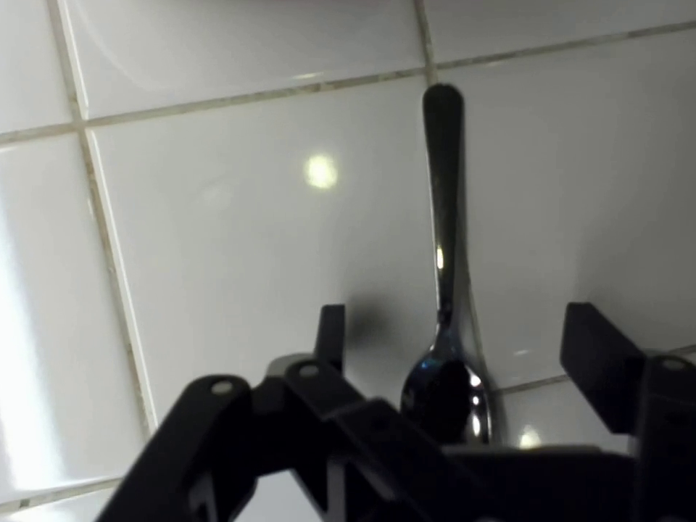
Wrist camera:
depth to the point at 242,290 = 6.7 inches
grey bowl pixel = No grey bowl in this image
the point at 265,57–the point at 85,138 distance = 2.4 inches
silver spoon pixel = 445,268
